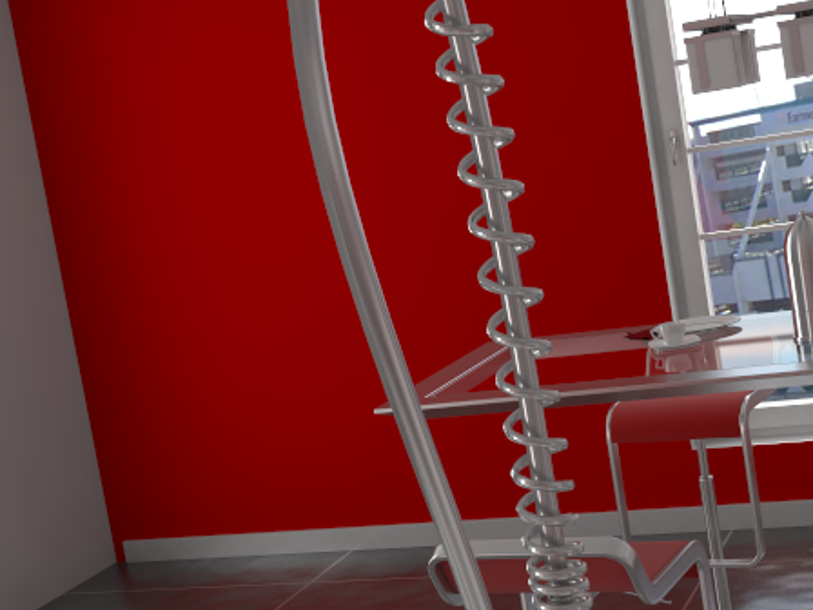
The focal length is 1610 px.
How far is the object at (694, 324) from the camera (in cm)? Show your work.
Opposite edges: (657, 328), (740, 322)
True span: about 20.4 cm
Span in the image = sqrt((740 - 657)^2 + (328 - 322)^2) = 83 px
Depth = focal length * true span / span in the image = 1610 * 20.4 / 83 = 395.7 cm
